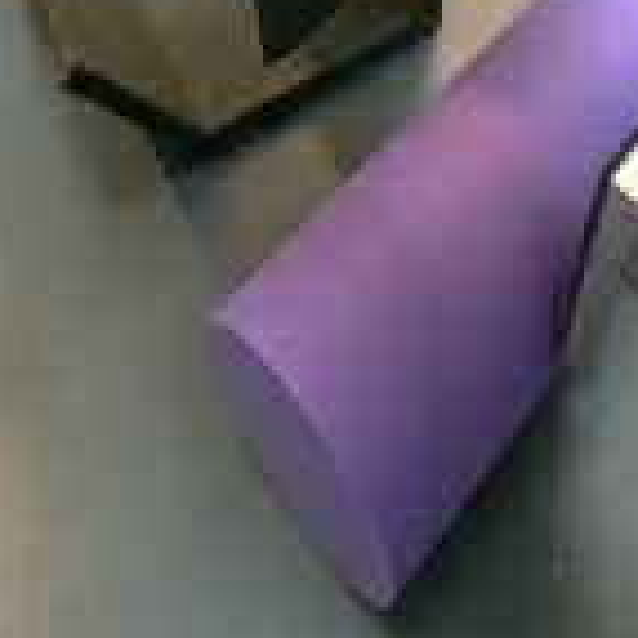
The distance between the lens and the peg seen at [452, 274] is 11.4 cm.
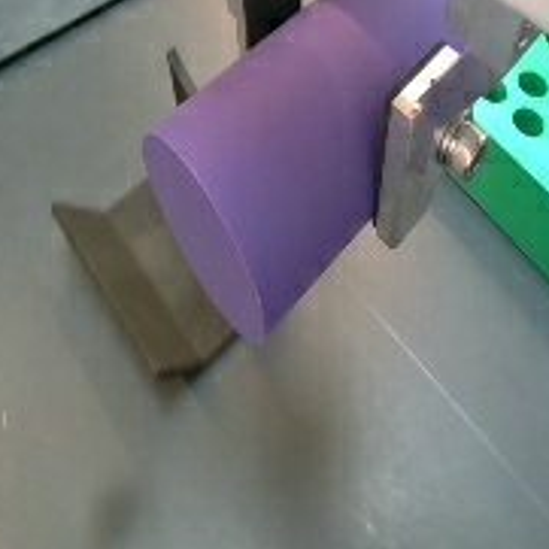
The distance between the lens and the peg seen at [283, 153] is 11.5 cm.
